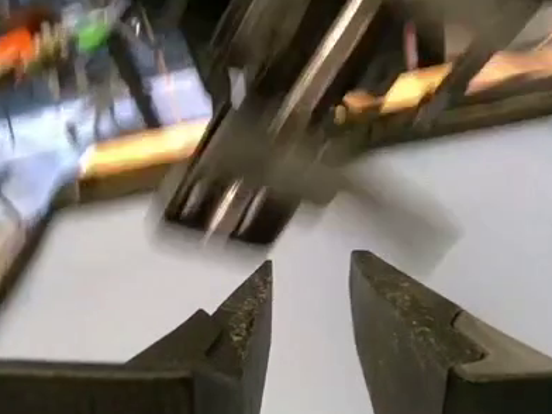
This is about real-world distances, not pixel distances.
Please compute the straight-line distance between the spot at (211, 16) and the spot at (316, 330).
about 29.0 cm
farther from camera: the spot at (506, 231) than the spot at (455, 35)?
yes
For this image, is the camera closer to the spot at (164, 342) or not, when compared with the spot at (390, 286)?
yes
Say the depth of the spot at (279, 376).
about 35.8 cm
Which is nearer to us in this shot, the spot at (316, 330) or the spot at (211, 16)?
the spot at (211, 16)
